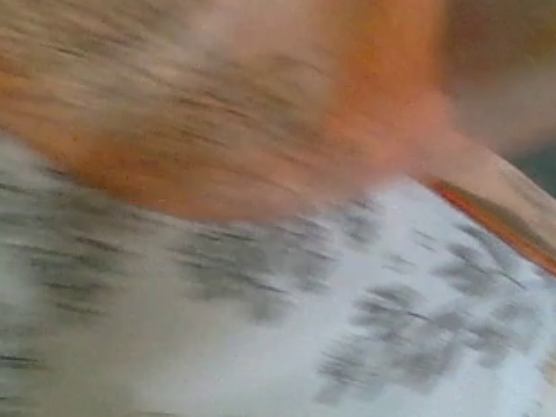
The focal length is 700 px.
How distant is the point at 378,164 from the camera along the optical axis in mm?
140

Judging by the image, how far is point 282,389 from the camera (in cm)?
12.3

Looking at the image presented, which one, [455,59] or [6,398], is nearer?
[6,398]

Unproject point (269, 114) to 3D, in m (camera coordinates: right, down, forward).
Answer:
(-0.001, -0.016, 0.120)

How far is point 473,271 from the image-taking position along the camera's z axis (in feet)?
0.534

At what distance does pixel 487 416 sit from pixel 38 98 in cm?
12.8

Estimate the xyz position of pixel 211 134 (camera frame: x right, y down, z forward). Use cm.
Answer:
(-1.0, -1.2, 11.3)

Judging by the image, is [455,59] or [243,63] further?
[455,59]

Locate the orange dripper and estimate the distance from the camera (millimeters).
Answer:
(175, 20), 109 millimeters

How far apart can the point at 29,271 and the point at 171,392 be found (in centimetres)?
2.9

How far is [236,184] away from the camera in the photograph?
0.383ft

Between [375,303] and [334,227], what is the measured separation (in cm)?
2.0

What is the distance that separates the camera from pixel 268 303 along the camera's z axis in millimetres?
121

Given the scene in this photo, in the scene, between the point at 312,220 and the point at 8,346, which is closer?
the point at 8,346

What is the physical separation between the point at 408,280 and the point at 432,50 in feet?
0.168

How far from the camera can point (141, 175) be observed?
0.345ft

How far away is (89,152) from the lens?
10.0 cm

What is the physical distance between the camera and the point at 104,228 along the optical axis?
10.2cm
